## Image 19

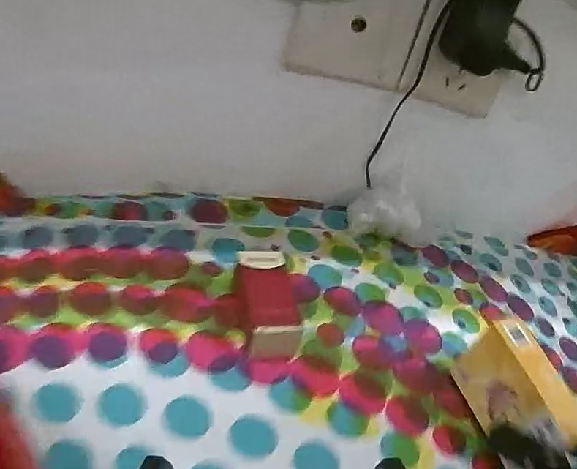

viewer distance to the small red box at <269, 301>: 10 inches
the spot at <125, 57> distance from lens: 11 inches
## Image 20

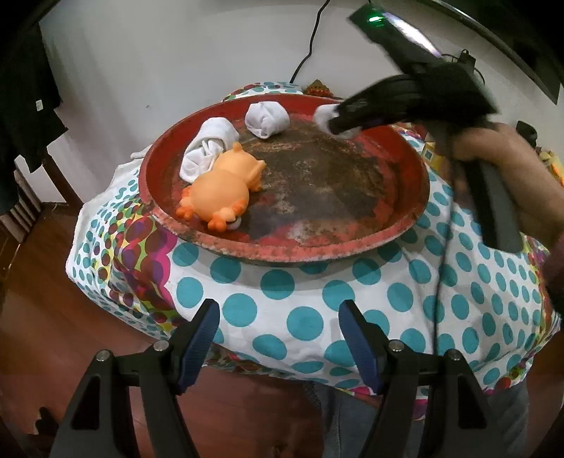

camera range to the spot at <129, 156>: 26 inches
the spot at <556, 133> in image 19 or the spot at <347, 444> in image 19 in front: the spot at <347, 444> in image 19
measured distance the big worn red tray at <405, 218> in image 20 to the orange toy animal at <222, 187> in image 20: 5 inches
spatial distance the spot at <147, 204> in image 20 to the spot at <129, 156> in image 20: 30 inches
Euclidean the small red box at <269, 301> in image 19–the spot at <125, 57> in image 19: 8 inches
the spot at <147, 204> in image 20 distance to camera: 6 inches
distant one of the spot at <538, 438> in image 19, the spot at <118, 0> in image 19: the spot at <118, 0> in image 19
